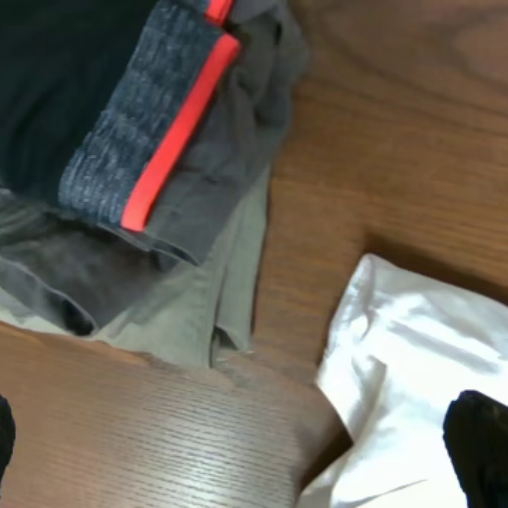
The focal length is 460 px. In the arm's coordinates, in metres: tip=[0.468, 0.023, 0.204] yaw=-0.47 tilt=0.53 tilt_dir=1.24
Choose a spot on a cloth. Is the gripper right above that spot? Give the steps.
Cloth: at (47, 93)
Going straight down, the gripper lands at: (254, 326)
Gap right in the picture ~ -0.102 m
Gap up in the picture ~ 0.121 m
Picture right, in the arm's axes = (cos(yaw), sin(yaw)) = (cos(-0.47), sin(-0.47)) = (0.892, -0.453)
Picture up, in the arm's axes = (-sin(yaw), cos(yaw)) = (0.453, 0.892)
Move = gap right * picture right + gap up * picture up = -0.102 * (0.892, -0.453) + 0.121 * (0.453, 0.892) = (-0.036, 0.154) m
New position = tip + move = (0.468, 0.023) + (-0.036, 0.154) = (0.432, 0.177) m
Length of the move = sqrt((-0.036)**2 + 0.154**2) = 0.158 m
Lined up (within 0.02 m)? 0.158 >= 0.02, so no
